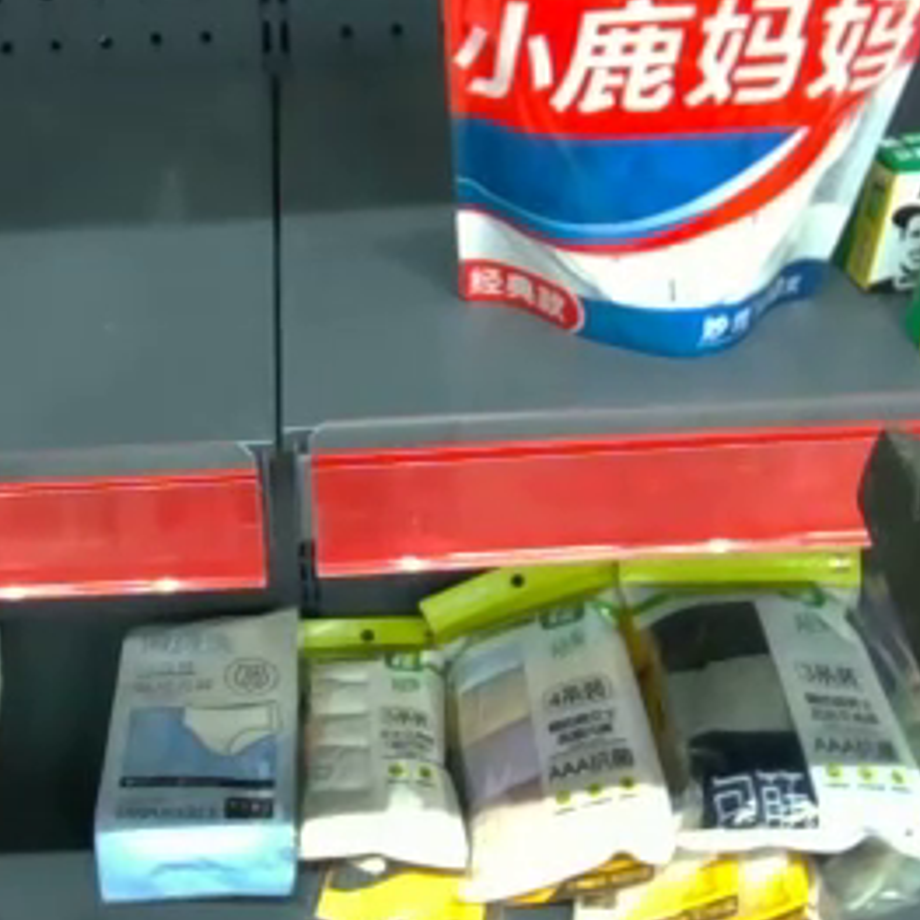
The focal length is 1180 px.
The real width of the wipes pack seen at x=197, y=778 is roughly 11.5 centimetres.
Measured along its longest side, the wipes pack seen at x=197, y=778 is about 17.9 centimetres.
